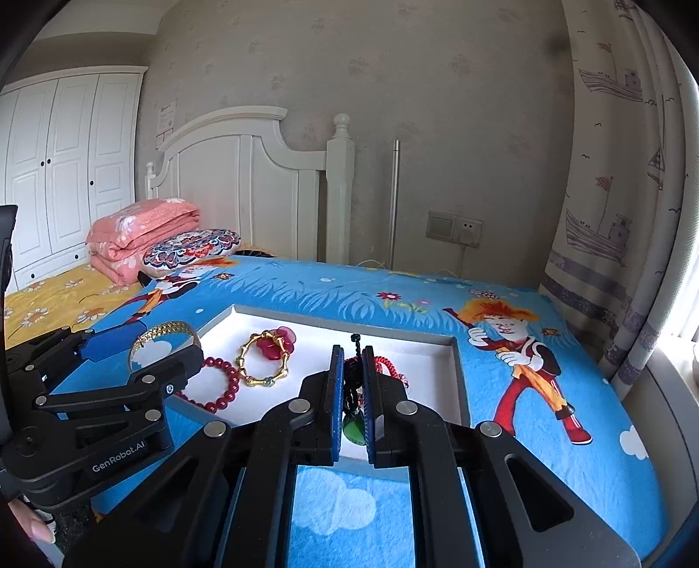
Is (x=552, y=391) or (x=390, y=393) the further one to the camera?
(x=552, y=391)

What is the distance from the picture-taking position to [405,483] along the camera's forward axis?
162 millimetres

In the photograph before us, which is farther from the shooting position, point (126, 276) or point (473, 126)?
point (126, 276)

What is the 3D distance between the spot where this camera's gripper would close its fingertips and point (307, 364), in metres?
0.17

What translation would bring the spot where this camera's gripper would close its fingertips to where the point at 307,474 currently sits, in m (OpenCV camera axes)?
(-0.035, 0.104, 0.038)

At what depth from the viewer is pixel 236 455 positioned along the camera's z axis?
0.06m

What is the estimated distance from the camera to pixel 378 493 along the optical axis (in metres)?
0.15

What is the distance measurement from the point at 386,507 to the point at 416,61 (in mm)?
1029

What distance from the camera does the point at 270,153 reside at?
0.91m

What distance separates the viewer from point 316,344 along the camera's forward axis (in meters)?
0.32

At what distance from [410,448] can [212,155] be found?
4.461 ft

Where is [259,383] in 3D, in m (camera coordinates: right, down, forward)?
(-0.092, 0.094, 0.247)

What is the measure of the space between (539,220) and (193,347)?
87.9 cm

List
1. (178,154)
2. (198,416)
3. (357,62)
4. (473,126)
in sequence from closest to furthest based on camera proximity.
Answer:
(198,416) → (473,126) → (357,62) → (178,154)

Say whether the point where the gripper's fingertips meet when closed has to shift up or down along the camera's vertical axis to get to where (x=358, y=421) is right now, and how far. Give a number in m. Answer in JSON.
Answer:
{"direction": "down", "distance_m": 0.022}

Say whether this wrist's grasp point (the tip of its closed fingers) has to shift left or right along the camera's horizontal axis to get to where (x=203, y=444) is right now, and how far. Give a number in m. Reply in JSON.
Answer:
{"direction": "left", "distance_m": 0.041}

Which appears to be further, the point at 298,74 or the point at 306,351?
the point at 298,74

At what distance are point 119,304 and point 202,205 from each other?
26.40 inches

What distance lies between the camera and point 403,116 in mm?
717

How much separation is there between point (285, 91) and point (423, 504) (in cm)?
118.0

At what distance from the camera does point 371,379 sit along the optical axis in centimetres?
9.1

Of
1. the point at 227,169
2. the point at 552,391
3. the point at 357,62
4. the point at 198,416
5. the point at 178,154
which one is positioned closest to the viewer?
the point at 198,416

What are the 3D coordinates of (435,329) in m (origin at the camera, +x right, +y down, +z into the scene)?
(0.119, 0.057, 0.367)

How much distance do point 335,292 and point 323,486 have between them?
33.9 centimetres

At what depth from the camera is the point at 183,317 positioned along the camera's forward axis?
0.36 m

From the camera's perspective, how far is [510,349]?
0.32 m

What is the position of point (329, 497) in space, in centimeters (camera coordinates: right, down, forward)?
(-1.6, 14.9, 15.1)
